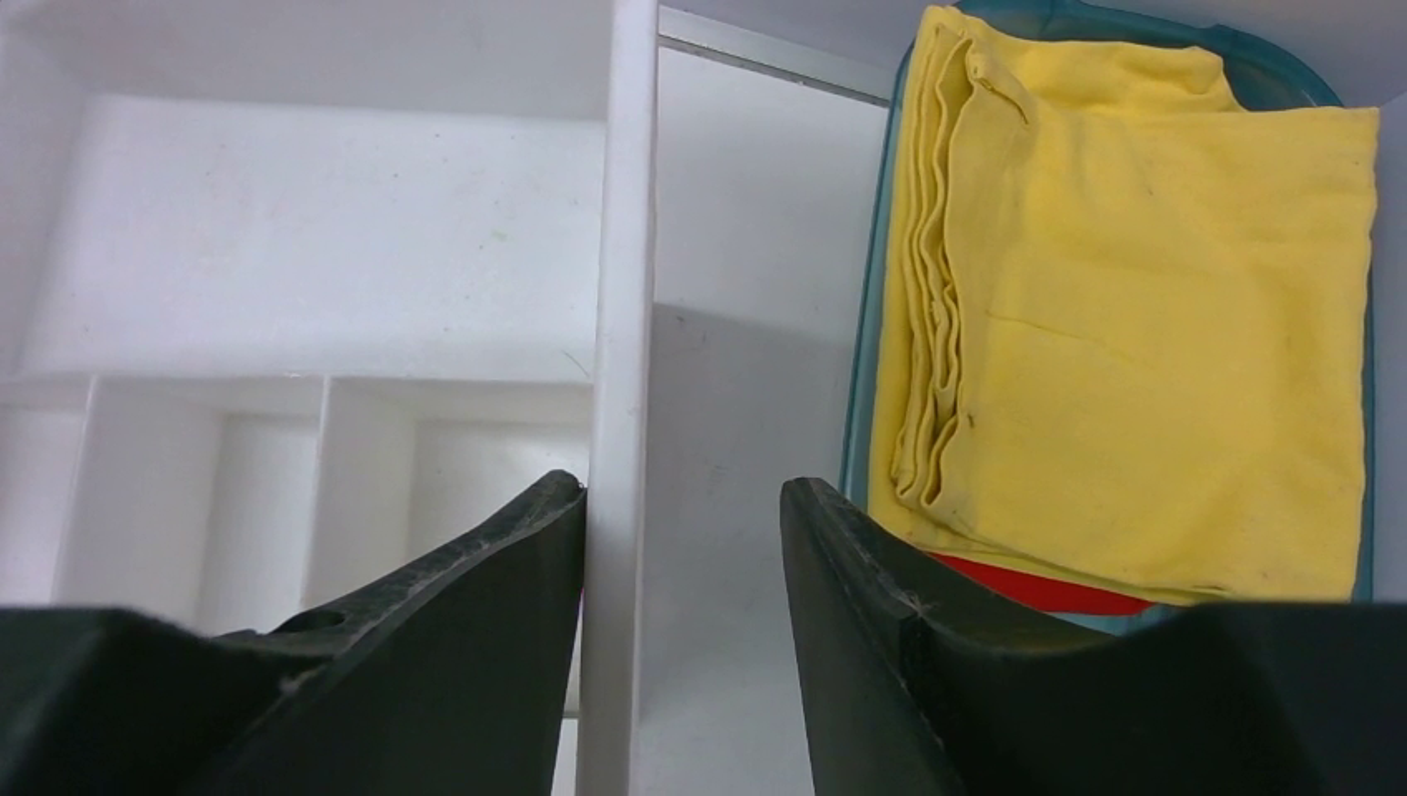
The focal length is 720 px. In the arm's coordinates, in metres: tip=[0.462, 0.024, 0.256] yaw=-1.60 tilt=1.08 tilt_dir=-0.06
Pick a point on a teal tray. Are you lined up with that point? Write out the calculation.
Teal tray: pixel (1276, 83)
Where the gripper would land if lowered straight down: (657, 522)
Offset right in the picture ≈ 0.320 m
Offset up in the picture ≈ 0.225 m
Picture right, in the arm's axes = (cos(yaw), sin(yaw)) = (cos(-1.60), sin(-1.60)) = (-0.029, -1.000)
Picture up, in the arm's axes = (-sin(yaw), cos(yaw)) = (1.000, -0.029)
Move = offset right × picture right + offset up × picture up = 0.320 × (-0.029, -1.000) + 0.225 × (1.000, -0.029) = (0.216, -0.327) m
Target = tip + move = (0.462, 0.024) + (0.216, -0.327) = (0.678, -0.303) m
Length of the move = √(0.216² + (-0.327)²) = 0.392 m
Lined up (within 0.02 m)? 0.392 ≥ 0.02, so no
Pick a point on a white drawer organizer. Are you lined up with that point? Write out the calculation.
White drawer organizer: pixel (309, 256)
Where the gripper would land if lowered straight down: (657, 522)
Offset right in the picture ≈ -0.100 m
Offset up in the picture ≈ 0.064 m
Picture right, in the arm's axes = (cos(yaw), sin(yaw)) = (cos(-1.60), sin(-1.60)) = (-0.029, -1.000)
Picture up, in the arm's axes = (-sin(yaw), cos(yaw)) = (1.000, -0.029)
Move = offset right × picture right + offset up × picture up = -0.100 × (-0.029, -1.000) + 0.064 × (1.000, -0.029) = (0.067, 0.098) m
Target = tip + move = (0.462, 0.024) + (0.067, 0.098) = (0.529, 0.122) m
Length of the move = √(0.067² + 0.098²) = 0.119 m
Lined up (within 0.02 m)? 0.119 ≥ 0.02, so no
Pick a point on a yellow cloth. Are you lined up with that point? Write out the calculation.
Yellow cloth: pixel (1115, 448)
Where the gripper would land if lowered straight down: (657, 522)
Offset right in the picture ≈ 0.218 m
Offset up in the picture ≈ 0.033 m
Picture right, in the arm's axes = (cos(yaw), sin(yaw)) = (cos(-1.60), sin(-1.60)) = (-0.029, -1.000)
Picture up, in the arm's axes = (-sin(yaw), cos(yaw)) = (1.000, -0.029)
Move = offset right × picture right + offset up × picture up = 0.218 × (-0.029, -1.000) + 0.033 × (1.000, -0.029) = (0.027, -0.219) m
Target = tip + move = (0.462, 0.024) + (0.027, -0.219) = (0.489, -0.195) m
Length of the move = √(0.027² + (-0.219)²) = 0.221 m
Lined up (within 0.02 m)? 0.221 ≥ 0.02, so no
